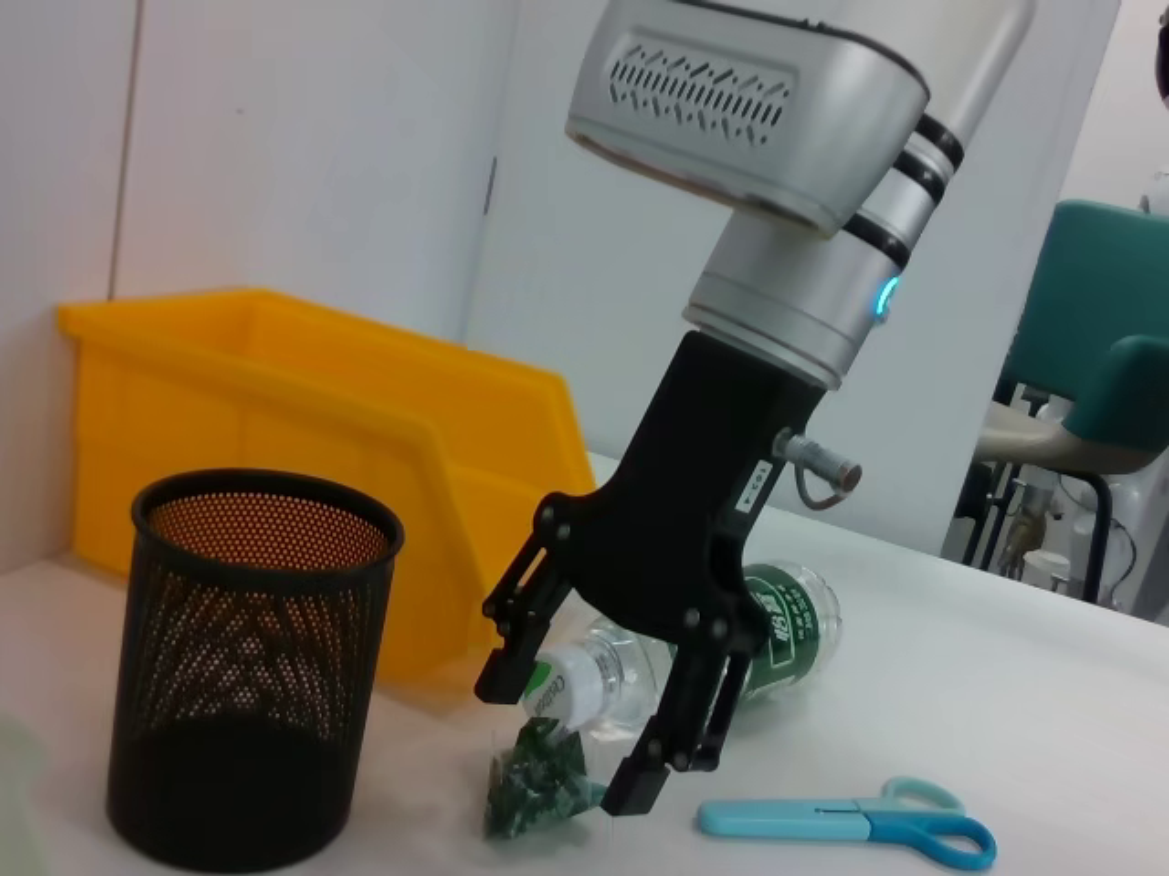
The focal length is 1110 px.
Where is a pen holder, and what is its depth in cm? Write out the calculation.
Pixel: (247, 667)
Edges: (121, 660), (372, 683)
Apparent size = sqrt((372 - 121)^2 + (683 - 660)^2) = 252 px
Real size ≈ 7.5 cm
Distance from the camera = focal length * real size / apparent size = 1110 * 7.5 / 252 = 33.0 cm
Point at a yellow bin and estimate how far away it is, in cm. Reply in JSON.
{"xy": [309, 440], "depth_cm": 44.8}
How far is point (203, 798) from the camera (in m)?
0.33
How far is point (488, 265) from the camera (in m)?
0.89
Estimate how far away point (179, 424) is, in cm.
47.0
